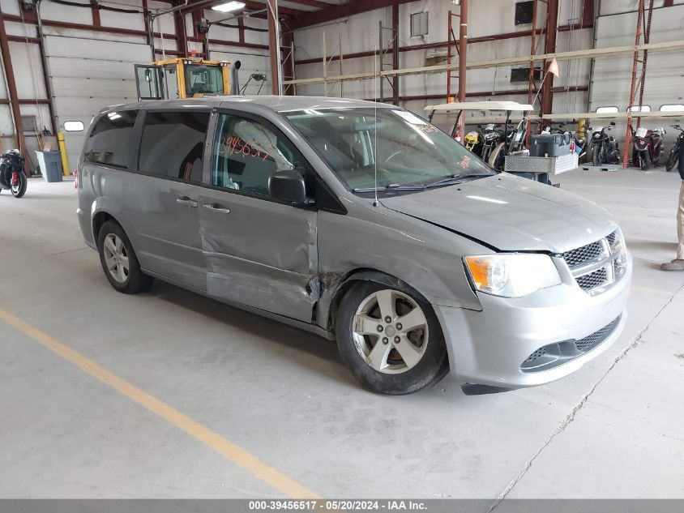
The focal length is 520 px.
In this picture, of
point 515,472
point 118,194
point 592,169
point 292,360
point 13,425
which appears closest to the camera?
point 515,472

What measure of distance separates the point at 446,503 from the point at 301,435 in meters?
0.80

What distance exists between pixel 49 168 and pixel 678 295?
14929 mm

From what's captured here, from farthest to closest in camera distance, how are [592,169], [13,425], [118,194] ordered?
[592,169], [118,194], [13,425]

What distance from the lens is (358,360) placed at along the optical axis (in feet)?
9.79

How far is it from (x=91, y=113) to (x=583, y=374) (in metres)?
18.9

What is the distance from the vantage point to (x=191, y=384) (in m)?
3.17

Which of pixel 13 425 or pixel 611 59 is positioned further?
pixel 611 59

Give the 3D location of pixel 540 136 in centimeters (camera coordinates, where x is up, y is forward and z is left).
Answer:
(172, 747, -285)

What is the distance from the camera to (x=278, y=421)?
2.76 m

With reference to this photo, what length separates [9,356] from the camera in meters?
3.62

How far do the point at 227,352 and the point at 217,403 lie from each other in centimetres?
66

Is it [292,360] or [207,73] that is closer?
[292,360]

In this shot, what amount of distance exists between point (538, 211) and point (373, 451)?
157cm

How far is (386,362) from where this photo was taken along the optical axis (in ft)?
9.64

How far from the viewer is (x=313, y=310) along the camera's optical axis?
3142 mm

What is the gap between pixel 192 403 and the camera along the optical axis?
2953mm

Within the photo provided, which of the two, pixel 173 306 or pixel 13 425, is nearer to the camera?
pixel 13 425

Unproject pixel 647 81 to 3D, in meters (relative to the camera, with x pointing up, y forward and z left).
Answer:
(5.12, 15.24, -8.92)

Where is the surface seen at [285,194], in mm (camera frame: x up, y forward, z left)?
(349, 2955, 319)

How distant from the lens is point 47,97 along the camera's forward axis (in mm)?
16962

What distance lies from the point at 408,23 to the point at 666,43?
9.65 meters

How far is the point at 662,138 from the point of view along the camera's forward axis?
14686 millimetres
